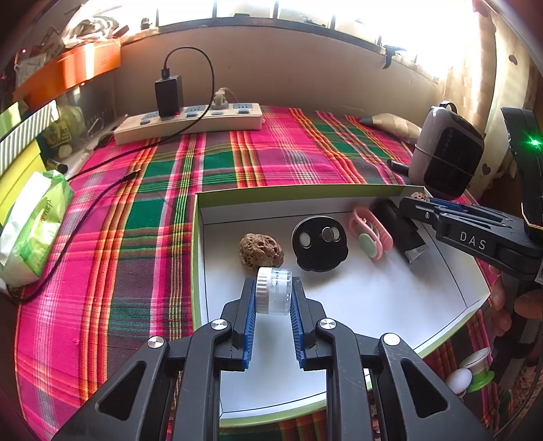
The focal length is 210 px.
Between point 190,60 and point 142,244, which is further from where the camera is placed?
point 190,60

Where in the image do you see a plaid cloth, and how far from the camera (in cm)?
(136, 237), 15.6 cm

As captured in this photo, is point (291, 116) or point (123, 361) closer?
point (123, 361)

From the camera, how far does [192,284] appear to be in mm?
102

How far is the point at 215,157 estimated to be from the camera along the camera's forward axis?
9.54 inches

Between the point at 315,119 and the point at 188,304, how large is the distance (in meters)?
0.397

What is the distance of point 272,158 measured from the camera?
9.79 inches

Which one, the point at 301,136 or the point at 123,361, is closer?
the point at 123,361

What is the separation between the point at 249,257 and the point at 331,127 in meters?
0.338

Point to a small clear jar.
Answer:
[274, 291]

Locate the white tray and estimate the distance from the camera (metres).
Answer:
(373,305), 0.138 metres

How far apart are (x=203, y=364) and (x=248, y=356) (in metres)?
0.021

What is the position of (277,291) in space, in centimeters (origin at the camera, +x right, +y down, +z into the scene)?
(0.3, 3.2, 10.8)

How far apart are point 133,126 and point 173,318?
316mm

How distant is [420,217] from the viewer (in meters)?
0.151

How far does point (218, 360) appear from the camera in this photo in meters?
0.063

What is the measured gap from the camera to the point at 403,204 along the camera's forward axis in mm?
169

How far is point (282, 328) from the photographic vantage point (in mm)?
124

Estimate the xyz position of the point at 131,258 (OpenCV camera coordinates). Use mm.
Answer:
(-115, 23, 144)

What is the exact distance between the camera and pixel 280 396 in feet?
0.312
